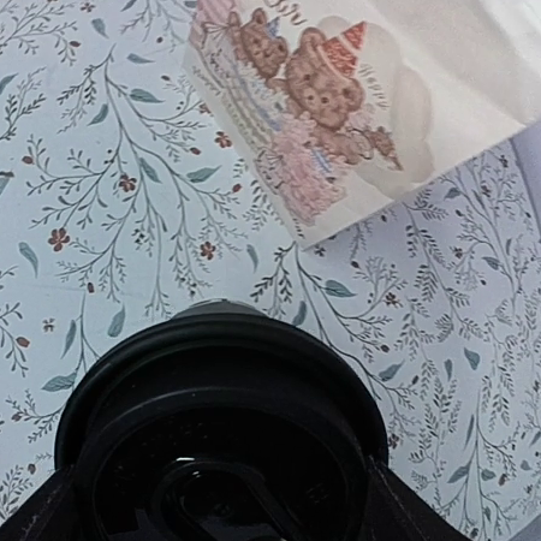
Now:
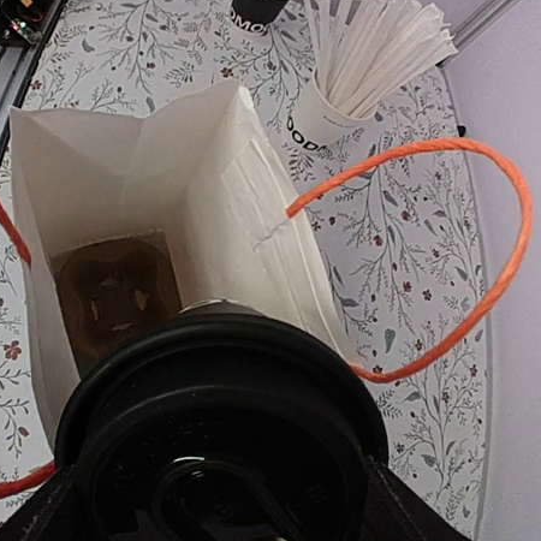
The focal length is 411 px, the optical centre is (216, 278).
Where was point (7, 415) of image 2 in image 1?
[0, 328]
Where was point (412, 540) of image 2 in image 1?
on the gripper
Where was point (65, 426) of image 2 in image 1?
on the gripper
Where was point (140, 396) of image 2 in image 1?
on the gripper
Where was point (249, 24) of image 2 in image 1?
out of view
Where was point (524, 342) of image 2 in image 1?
out of view
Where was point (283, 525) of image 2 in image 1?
on the gripper
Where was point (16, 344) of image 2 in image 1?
out of view
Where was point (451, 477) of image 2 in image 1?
[519, 281]
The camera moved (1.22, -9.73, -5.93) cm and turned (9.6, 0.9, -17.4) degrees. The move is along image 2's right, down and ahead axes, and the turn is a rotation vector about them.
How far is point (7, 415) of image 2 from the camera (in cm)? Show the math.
Same point in image 1: (0, 328)
Lens distortion: too large to triangulate
Depth by eye ≈ 34.5 cm
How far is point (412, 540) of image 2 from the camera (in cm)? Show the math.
Same point in image 1: it moves with the camera, so can't triangulate
Depth by eye ≈ 6.1 cm
